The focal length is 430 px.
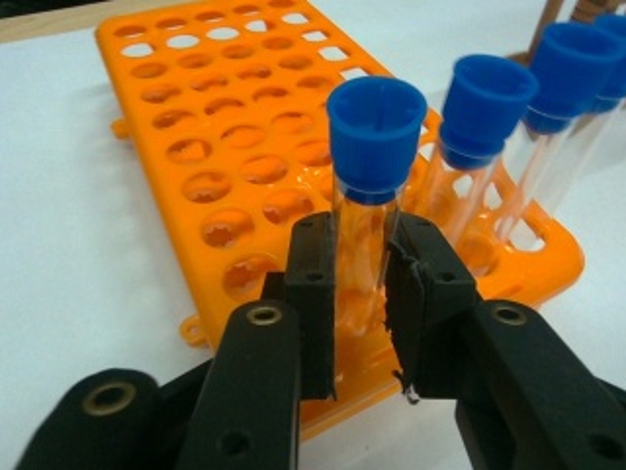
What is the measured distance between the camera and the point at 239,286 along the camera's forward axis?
13.2 centimetres

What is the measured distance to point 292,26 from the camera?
24.1cm

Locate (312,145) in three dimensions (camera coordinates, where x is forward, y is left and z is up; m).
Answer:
(0.174, 0.000, 0.036)

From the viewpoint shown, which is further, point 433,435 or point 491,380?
point 433,435

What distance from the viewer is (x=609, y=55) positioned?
3.34 inches

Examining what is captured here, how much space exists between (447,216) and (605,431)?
52mm

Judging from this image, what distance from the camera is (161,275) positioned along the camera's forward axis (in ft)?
0.623

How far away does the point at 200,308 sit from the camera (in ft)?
0.420

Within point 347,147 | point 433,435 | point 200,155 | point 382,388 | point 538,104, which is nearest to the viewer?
point 347,147

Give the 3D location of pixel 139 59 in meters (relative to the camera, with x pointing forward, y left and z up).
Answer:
(0.214, 0.087, 0.088)

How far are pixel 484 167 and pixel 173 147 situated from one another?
126 mm

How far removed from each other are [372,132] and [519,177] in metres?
0.069

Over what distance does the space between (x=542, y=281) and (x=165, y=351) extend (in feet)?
0.457

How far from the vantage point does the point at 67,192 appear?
221 millimetres

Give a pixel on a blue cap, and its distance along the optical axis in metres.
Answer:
(374, 167), 0.064 metres

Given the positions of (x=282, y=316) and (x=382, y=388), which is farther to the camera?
(x=382, y=388)

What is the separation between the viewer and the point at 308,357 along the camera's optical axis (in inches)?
3.21

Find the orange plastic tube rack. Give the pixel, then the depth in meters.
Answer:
[229,147], 0.173 meters

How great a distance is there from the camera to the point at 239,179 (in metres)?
0.160
